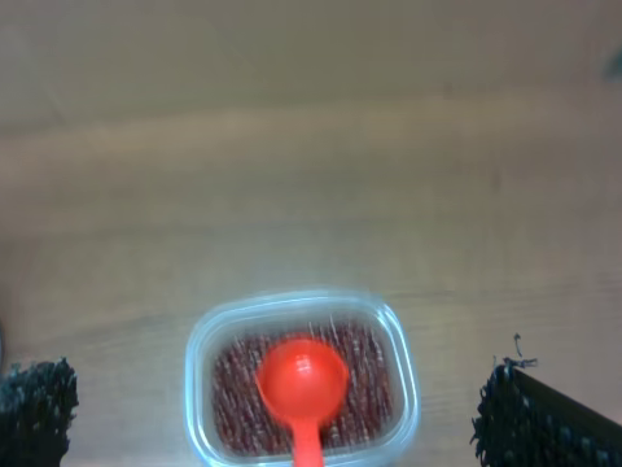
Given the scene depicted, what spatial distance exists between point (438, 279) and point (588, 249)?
0.151 metres

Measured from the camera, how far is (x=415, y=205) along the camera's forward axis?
442 mm

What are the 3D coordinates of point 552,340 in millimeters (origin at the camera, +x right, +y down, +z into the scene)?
(209, 93, 378)

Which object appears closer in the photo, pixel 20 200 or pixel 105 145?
pixel 20 200

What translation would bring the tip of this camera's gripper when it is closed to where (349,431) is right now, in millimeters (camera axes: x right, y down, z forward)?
(33, 107, 209)

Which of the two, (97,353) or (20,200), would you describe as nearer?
(97,353)

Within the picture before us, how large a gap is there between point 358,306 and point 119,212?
0.900 ft

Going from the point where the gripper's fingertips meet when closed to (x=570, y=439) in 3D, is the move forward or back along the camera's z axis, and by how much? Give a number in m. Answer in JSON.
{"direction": "back", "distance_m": 0.024}

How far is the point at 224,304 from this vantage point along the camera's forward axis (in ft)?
1.269

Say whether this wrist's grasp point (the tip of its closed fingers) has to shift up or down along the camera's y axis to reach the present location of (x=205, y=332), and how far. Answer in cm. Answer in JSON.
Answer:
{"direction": "down", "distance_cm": 3.8}

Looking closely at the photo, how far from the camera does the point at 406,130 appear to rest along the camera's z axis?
49.0 cm

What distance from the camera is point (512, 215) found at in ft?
1.436

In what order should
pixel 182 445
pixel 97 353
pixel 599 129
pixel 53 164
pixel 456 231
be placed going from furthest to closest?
pixel 599 129 → pixel 53 164 → pixel 456 231 → pixel 97 353 → pixel 182 445

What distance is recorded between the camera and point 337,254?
41.3cm

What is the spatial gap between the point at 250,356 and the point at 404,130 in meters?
0.309

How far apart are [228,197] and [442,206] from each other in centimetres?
22.2

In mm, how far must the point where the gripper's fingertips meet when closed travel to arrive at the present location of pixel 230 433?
245

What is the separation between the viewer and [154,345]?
1.206 feet

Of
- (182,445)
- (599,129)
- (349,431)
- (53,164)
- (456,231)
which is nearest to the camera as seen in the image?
(349,431)

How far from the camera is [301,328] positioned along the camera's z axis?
33.5 centimetres

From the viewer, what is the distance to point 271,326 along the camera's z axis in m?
0.329

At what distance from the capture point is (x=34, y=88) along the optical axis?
446 mm

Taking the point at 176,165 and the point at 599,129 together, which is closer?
the point at 176,165

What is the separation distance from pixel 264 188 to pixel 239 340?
0.572 ft

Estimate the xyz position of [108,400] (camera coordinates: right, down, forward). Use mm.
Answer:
(-172, 141, 345)

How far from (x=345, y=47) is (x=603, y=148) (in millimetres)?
304

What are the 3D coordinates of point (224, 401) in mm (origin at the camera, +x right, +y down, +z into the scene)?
(-66, 127, 316)
